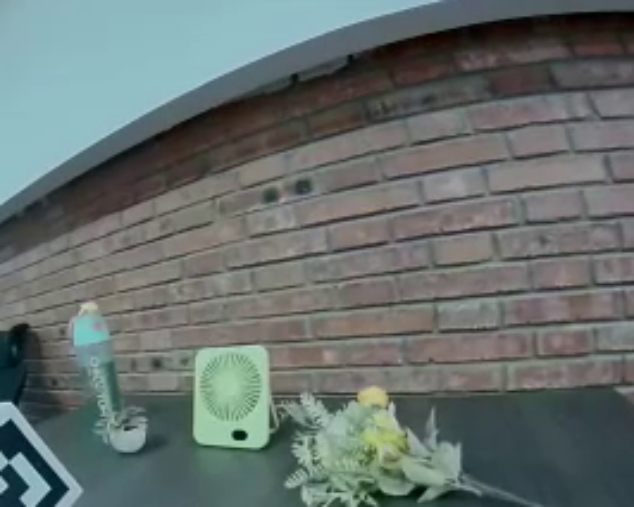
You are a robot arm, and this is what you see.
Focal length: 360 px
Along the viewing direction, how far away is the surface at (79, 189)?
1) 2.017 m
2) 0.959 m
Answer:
2
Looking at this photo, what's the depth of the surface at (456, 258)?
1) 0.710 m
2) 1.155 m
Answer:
1
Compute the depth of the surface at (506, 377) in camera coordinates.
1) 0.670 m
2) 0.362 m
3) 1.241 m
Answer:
1
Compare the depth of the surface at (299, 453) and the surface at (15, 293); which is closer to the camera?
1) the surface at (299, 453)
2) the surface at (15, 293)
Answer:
1
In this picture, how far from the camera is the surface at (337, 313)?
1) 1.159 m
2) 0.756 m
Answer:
2
